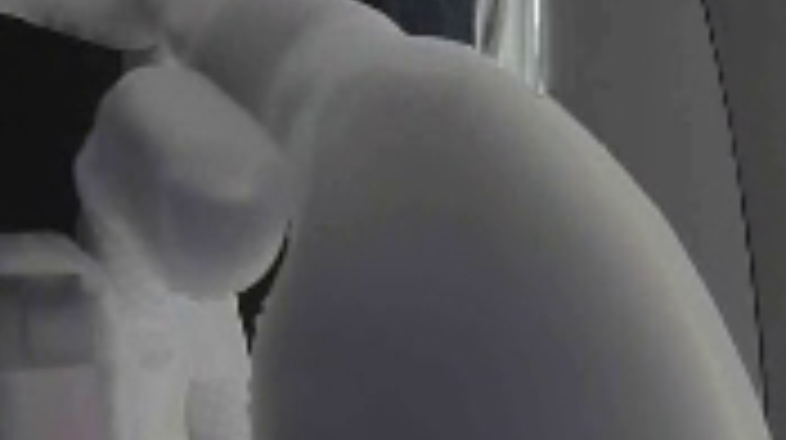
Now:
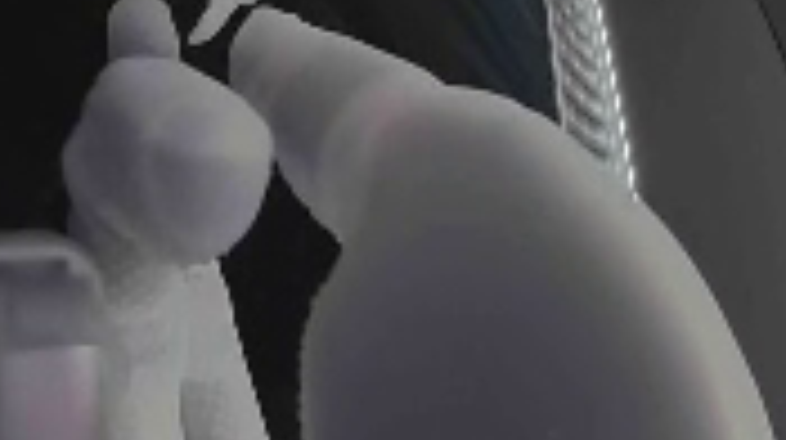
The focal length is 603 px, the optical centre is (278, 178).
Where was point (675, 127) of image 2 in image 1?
[593, 60]
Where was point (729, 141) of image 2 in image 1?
[644, 88]
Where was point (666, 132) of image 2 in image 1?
[583, 62]
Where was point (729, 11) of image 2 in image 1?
out of view
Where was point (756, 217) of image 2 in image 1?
[660, 168]
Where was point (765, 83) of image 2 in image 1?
[689, 43]
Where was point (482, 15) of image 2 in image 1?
out of view
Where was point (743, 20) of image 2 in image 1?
out of view
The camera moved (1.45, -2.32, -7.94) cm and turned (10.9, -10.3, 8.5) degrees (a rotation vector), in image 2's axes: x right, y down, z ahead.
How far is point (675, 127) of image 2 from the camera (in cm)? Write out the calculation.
Same point in image 1: (593, 60)
Lens distortion: too large to triangulate
Depth: about 178.0 cm
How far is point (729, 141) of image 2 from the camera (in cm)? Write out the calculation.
Same point in image 1: (644, 88)
Lens distortion: too large to triangulate
Depth: about 160.2 cm
